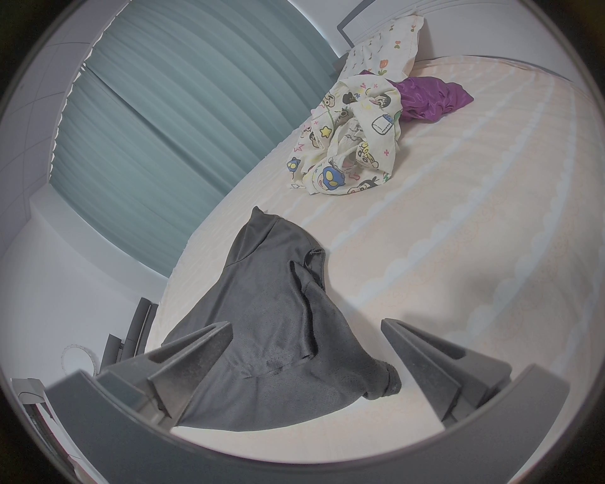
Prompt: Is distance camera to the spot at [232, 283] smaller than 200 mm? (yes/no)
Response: No

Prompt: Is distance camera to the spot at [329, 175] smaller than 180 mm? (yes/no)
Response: No

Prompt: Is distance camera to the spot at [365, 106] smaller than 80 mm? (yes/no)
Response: No

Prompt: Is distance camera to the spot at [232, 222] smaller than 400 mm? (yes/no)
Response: No

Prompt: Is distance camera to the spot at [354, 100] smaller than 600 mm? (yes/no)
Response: Yes

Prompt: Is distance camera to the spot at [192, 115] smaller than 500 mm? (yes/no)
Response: No

